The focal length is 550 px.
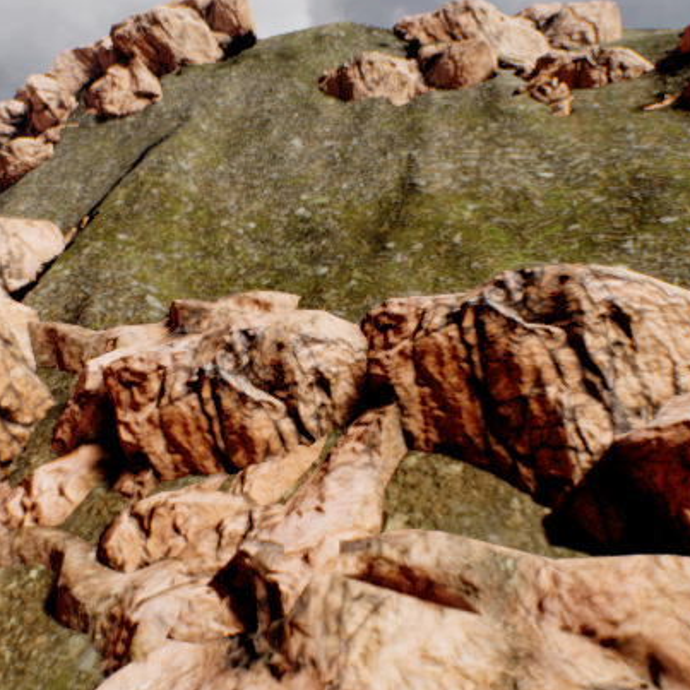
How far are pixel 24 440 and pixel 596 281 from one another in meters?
39.4

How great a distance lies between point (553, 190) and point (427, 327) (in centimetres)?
2865

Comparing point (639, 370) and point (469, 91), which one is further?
point (469, 91)

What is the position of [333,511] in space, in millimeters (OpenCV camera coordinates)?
(-699, 7910, 26186)

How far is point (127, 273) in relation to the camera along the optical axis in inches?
2088

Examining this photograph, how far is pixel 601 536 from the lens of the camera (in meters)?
24.4

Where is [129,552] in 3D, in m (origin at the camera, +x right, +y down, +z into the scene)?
(-11.50, 10.99, 27.66)

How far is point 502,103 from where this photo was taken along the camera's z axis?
230 ft

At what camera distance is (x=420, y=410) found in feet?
103

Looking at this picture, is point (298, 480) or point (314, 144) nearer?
point (298, 480)

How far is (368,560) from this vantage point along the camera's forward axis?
22.9 metres

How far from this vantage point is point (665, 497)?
23495 millimetres

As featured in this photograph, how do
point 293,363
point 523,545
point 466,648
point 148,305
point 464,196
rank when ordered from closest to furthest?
point 466,648 < point 523,545 < point 293,363 < point 148,305 < point 464,196

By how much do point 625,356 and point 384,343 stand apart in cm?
1301

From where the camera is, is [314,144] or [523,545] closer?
[523,545]

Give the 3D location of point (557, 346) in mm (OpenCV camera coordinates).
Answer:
(10328, 89, 29028)

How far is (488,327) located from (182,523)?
19480mm

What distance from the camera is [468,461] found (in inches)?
1148

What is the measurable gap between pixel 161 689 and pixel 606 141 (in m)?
61.8

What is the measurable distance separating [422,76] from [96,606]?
80.0 meters

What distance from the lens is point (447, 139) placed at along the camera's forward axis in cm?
6633

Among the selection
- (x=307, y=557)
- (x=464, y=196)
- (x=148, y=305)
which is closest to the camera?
(x=307, y=557)

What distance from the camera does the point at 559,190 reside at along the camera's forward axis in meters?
53.8
